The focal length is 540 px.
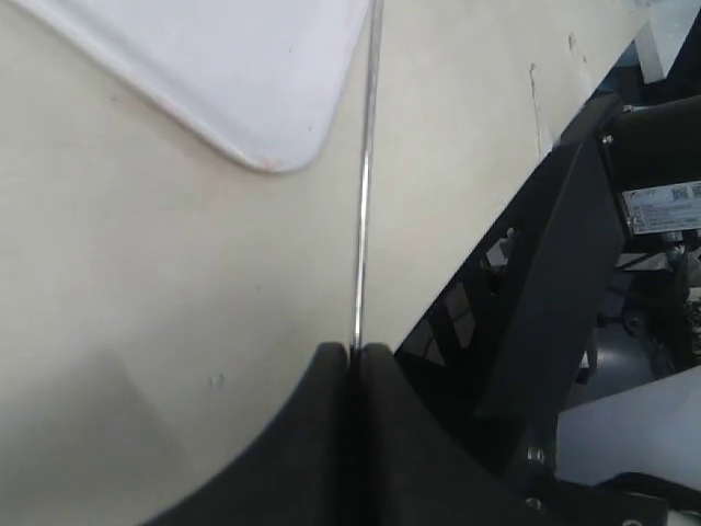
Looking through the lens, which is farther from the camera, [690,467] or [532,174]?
[532,174]

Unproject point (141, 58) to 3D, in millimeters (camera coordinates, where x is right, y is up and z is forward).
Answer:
(-62, 54, 163)

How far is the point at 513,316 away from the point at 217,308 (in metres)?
0.299

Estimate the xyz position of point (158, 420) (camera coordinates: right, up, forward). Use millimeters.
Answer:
(-54, -51, 153)

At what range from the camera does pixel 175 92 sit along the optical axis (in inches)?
6.58

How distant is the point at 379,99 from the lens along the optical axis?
25.5 cm

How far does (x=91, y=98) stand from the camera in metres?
0.153

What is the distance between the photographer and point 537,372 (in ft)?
1.434

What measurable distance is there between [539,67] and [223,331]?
342mm

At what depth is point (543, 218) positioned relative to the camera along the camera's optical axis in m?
0.407

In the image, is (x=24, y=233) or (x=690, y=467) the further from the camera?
(x=690, y=467)

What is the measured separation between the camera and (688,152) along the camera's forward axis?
0.385 meters

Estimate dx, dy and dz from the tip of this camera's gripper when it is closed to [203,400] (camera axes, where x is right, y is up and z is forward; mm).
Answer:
(-46, -17, 45)

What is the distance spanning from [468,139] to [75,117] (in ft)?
0.724

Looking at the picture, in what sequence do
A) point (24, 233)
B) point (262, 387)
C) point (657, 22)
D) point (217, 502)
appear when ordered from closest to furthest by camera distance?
point (217, 502) < point (24, 233) < point (262, 387) < point (657, 22)

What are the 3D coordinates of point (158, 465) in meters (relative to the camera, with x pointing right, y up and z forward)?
(-0.053, -0.063, 0.151)

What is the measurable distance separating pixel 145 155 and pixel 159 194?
12 millimetres

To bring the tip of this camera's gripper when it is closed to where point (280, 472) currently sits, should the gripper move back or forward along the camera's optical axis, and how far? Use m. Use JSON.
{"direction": "back", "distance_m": 0.050}

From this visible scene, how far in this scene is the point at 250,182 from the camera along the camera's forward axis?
0.190m

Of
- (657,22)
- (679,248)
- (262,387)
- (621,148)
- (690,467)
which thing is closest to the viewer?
(262,387)

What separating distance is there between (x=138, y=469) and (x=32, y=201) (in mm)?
76

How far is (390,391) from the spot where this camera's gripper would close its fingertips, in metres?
0.027

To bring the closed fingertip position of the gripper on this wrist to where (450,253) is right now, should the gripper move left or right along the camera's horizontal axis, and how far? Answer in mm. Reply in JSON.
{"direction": "right", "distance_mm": 51}

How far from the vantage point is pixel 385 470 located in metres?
0.071

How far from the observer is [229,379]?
0.564 feet

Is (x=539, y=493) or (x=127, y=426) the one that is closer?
(x=127, y=426)

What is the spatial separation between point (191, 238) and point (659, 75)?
2.606 feet
